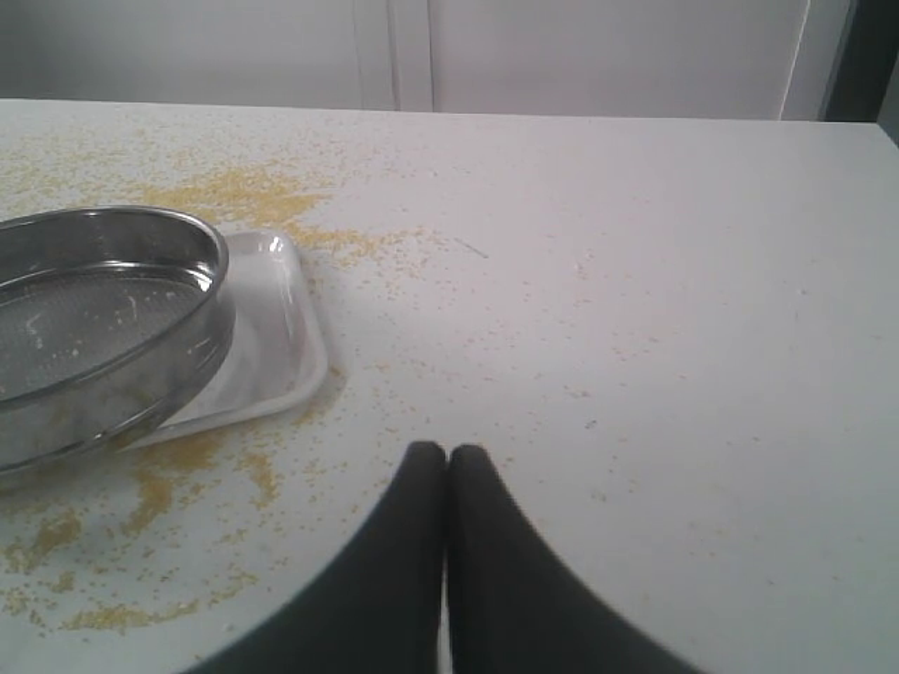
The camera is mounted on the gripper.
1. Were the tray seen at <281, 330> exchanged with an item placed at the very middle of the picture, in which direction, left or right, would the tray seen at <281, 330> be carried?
right
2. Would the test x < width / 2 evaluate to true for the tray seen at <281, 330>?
yes
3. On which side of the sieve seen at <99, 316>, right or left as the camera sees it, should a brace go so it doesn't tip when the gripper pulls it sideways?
right
